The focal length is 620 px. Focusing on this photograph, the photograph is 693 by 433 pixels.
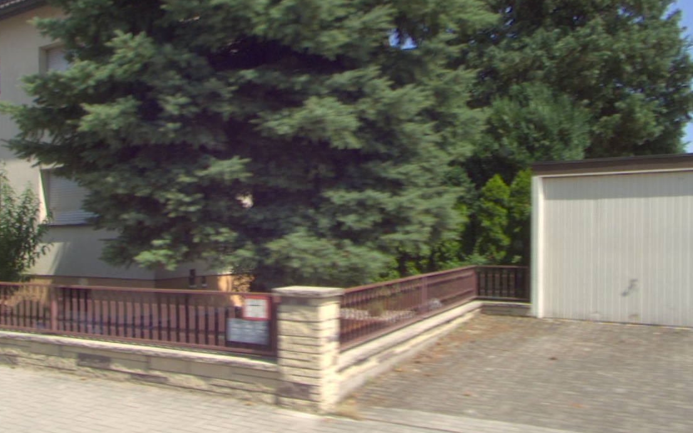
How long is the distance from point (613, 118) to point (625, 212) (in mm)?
4785

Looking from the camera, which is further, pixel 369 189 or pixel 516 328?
pixel 516 328

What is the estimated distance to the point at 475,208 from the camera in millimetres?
13052

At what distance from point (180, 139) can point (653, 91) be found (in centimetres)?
1178

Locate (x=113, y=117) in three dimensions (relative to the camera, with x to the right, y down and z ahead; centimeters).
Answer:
(-228, -93, 582)

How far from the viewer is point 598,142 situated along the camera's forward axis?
1444 centimetres

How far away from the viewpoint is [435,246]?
326 inches

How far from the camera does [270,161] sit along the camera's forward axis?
6821mm

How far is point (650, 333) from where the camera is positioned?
8.89 m

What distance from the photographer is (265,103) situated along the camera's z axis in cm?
659

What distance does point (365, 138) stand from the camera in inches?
277

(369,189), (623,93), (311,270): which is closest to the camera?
(311,270)

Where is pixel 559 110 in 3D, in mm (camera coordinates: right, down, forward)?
(4215, -2024, 13058)

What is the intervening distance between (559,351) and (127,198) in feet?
17.5

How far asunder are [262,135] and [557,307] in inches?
222

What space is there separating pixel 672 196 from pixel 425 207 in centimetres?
426

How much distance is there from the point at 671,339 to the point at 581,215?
86.6 inches

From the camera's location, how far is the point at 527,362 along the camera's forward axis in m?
7.08

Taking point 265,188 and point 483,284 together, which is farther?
point 483,284

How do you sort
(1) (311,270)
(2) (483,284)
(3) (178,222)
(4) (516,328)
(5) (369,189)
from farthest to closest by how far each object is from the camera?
(2) (483,284), (4) (516,328), (5) (369,189), (3) (178,222), (1) (311,270)

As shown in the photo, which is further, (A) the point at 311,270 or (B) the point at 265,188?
(B) the point at 265,188

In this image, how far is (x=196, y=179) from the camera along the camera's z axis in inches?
246

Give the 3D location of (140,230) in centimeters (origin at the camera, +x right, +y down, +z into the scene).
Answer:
(-242, 15, 696)
